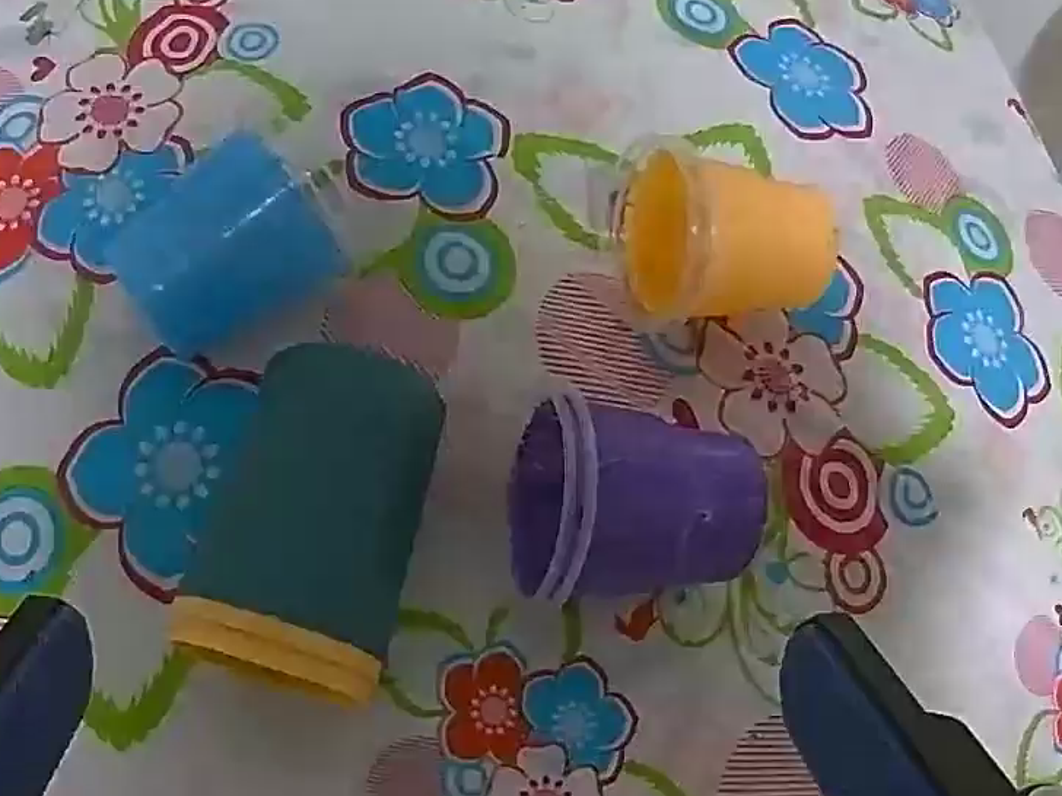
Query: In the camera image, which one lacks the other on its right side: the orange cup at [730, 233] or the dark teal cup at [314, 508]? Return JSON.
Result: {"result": "the orange cup"}
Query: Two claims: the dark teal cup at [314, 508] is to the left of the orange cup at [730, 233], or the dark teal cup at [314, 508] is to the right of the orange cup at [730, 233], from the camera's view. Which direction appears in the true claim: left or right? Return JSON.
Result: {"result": "left"}
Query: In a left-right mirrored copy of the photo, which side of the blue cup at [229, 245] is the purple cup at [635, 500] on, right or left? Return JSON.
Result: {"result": "left"}
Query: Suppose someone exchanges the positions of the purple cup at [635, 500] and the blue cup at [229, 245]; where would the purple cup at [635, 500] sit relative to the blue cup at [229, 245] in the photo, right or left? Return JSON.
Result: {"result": "left"}
